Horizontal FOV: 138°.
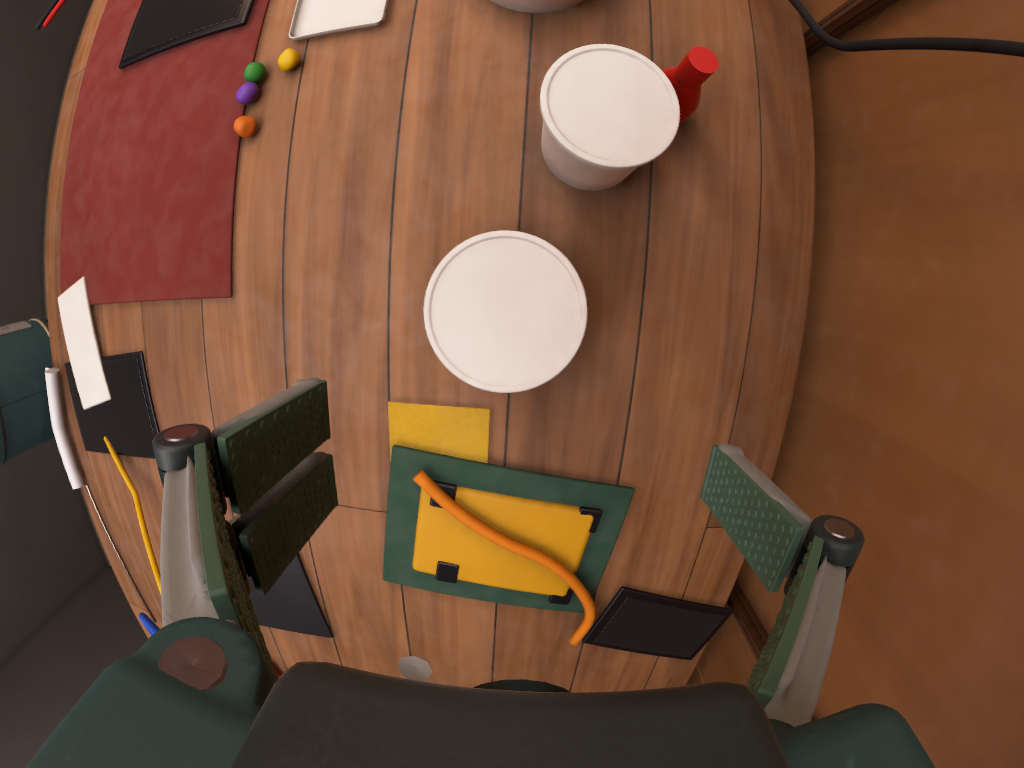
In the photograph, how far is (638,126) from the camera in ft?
0.931

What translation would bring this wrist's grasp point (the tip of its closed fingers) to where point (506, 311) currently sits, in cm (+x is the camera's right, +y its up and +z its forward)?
(-0.8, 9.6, 19.4)

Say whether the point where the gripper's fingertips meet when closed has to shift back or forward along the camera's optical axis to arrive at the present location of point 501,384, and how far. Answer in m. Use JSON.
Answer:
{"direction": "forward", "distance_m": 0.211}

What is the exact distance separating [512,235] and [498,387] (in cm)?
13.5

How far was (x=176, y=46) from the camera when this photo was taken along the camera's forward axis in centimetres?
34.6

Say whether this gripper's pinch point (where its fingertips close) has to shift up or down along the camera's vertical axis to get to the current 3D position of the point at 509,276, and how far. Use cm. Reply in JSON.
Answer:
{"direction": "up", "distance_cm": 12.5}

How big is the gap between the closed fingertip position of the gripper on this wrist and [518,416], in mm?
311

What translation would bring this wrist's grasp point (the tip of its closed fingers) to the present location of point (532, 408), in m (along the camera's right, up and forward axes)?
(0.020, 0.005, 0.308)

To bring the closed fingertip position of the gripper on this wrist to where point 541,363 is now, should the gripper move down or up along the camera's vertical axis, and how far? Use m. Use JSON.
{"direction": "up", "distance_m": 0.051}

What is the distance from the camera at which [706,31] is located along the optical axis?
352mm

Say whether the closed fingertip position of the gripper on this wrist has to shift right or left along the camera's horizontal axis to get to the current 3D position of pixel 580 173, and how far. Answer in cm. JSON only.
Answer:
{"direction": "right", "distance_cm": 5.9}

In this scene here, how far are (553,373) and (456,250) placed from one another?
0.138 metres

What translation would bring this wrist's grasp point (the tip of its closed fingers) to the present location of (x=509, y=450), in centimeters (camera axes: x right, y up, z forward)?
(-0.6, -4.5, 32.3)

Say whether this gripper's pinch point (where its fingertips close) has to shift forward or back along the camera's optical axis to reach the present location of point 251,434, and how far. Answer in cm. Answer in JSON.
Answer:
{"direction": "back", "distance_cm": 5.9}

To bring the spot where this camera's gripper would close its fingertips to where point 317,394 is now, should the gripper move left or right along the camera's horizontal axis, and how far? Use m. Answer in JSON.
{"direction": "left", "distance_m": 0.081}

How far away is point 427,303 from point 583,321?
0.138 metres

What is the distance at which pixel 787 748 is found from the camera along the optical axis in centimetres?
2.7

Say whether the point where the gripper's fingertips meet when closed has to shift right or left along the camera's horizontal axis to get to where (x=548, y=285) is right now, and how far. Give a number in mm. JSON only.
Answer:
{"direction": "right", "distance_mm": 28}

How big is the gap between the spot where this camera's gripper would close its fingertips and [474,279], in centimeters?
22.7

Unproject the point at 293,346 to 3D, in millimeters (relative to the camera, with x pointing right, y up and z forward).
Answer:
(-267, 46, 471)
